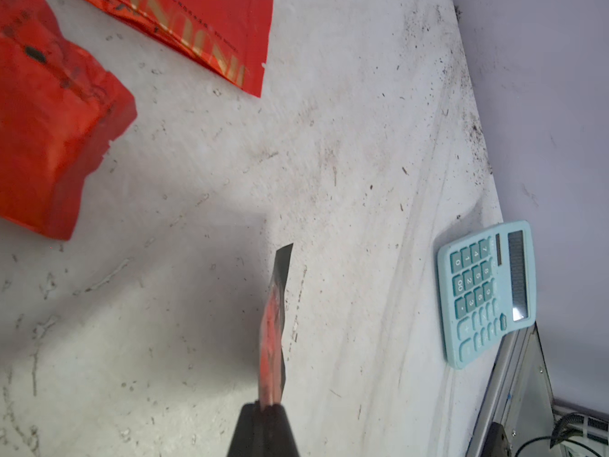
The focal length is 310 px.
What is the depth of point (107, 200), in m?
0.123
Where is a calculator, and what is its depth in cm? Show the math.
Pixel: (488, 262)
Opposite edges: (482, 231), (494, 346)
Span in the image = sqrt((494 - 482)**2 + (346 - 231)**2) = 116 px
Physical span ~ 12.3 cm
Depth = focal length * physical span / span in the image = 310 * 12.3 / 116 = 32.9 cm
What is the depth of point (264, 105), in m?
0.171
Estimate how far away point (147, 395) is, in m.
0.133
